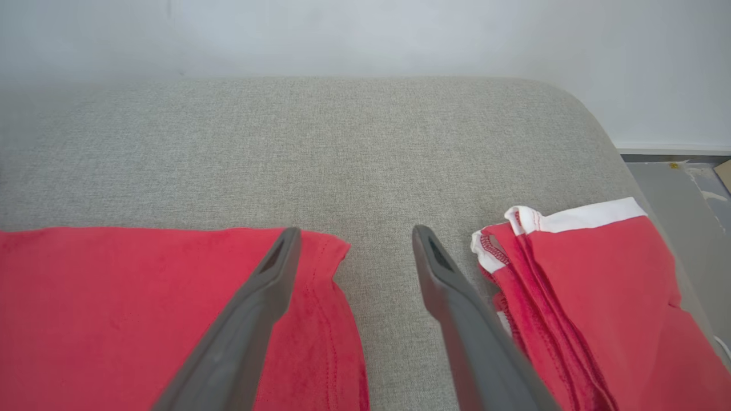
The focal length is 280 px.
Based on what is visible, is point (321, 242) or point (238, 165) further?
point (238, 165)

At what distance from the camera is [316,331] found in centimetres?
16.2

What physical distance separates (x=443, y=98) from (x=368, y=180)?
134mm

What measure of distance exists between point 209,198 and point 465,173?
0.649ft

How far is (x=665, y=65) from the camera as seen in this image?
453 millimetres

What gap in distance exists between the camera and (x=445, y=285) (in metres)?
0.08

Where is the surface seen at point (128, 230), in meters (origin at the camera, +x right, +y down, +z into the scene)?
(-0.157, 0.003, 0.181)

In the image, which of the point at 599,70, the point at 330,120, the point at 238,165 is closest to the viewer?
the point at 238,165

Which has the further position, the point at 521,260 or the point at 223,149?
the point at 223,149

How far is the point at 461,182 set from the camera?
22.7cm

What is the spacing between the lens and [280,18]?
34.8 cm

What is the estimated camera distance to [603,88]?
49.0 cm

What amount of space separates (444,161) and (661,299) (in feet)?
0.57

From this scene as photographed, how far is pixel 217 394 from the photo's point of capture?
0.05 meters

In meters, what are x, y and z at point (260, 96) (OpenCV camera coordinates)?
(-0.097, -0.120, 0.257)

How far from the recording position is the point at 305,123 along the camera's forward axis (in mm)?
243

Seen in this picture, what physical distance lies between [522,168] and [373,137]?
0.438ft

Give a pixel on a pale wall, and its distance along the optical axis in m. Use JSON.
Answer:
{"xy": [365, 34], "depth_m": 0.376}
